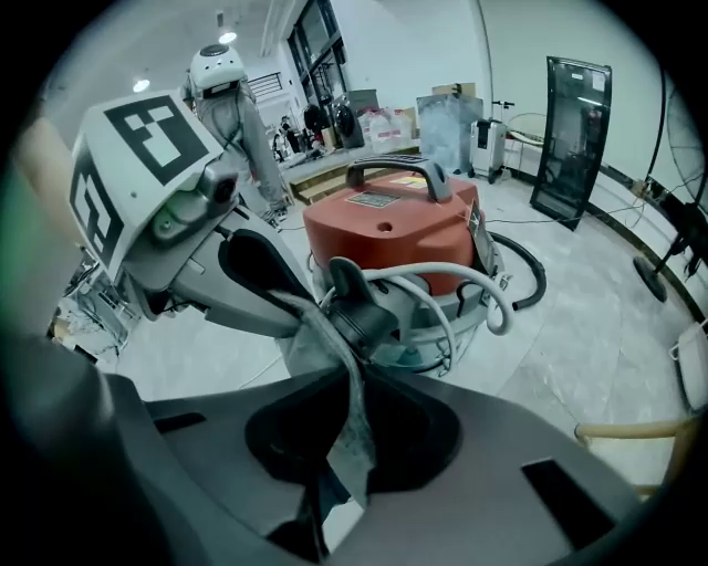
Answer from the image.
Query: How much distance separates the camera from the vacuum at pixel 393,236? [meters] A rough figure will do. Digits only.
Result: 0.12
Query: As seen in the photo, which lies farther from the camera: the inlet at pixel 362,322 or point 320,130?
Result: point 320,130
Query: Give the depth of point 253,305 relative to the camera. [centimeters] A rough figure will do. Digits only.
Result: 10
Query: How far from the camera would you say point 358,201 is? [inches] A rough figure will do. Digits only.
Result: 7
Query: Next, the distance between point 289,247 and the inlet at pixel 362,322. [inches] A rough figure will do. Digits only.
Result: 43
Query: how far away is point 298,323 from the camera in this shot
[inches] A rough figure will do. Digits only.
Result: 5
